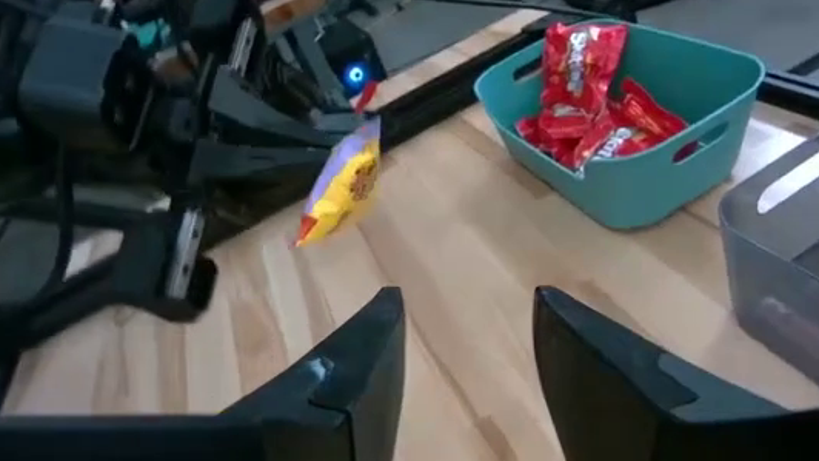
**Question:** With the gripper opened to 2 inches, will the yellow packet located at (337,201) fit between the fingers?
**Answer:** Yes

